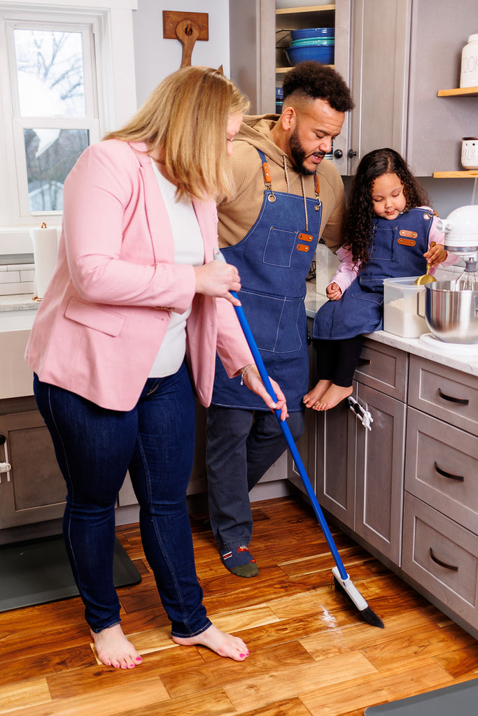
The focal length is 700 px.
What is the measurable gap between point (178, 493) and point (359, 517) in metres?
0.82

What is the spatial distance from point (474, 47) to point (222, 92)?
3.99ft

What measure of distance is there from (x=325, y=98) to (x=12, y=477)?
158 cm

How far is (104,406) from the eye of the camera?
5.01 feet

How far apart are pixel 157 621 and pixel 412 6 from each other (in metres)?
2.13

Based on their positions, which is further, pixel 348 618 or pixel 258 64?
pixel 258 64

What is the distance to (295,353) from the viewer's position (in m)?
2.30

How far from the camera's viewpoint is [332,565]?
235cm

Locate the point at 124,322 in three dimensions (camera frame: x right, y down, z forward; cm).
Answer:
(-25, -8, 152)

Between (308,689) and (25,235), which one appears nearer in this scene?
(308,689)

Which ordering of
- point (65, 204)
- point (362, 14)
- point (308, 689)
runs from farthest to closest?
point (362, 14), point (308, 689), point (65, 204)

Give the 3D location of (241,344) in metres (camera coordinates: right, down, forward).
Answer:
(0.01, -0.04, 1.83)

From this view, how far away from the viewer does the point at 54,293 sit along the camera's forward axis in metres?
1.57

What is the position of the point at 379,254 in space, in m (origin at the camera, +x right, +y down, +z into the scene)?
(0.46, -0.34, 2.28)

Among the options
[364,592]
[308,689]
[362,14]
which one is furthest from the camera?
[362,14]

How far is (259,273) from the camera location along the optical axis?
2.18m

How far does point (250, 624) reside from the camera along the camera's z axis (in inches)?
80.0

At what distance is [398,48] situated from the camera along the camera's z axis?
2379 millimetres

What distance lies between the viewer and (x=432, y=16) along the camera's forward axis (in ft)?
7.68

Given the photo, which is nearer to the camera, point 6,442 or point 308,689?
point 308,689

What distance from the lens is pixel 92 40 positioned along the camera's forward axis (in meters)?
2.92

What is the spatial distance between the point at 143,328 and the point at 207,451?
37.8 inches

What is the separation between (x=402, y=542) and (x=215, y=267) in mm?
1111
